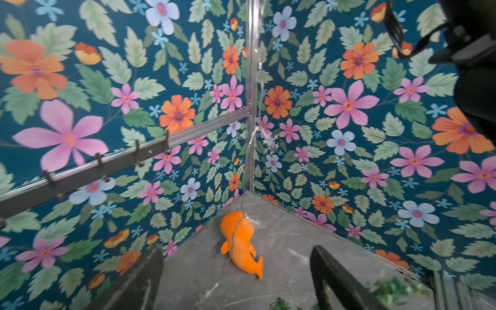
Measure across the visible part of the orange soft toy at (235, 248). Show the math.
True size ~ 10.4 cm
Edge pixels: (221, 252), (251, 244)
Size in the image = sqrt((251 - 221)**2 + (252 - 244)**2) = 31 px
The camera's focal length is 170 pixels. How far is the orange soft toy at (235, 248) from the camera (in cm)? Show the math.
Distance from the camera = focal length * true size / size in the image = 170 * 10.4 / 31 = 57.0 cm
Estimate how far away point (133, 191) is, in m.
0.483
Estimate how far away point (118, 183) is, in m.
0.446
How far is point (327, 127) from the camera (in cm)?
60.6
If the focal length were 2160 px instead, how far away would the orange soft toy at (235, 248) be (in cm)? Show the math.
Distance from the camera = focal length * true size / size in the image = 2160 * 10.4 / 31 = 724.6 cm
